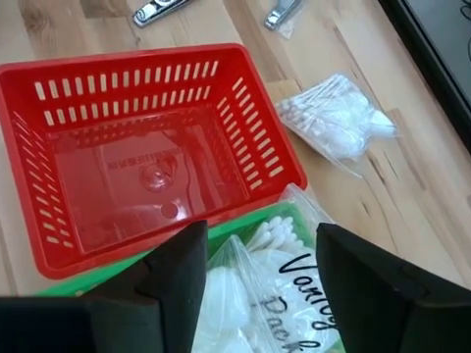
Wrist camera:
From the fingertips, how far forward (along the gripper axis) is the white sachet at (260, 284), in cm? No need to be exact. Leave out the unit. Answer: 4
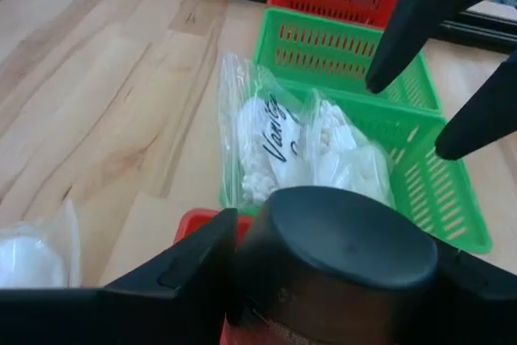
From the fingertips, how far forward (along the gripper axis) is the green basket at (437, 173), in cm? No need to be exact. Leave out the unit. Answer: 12
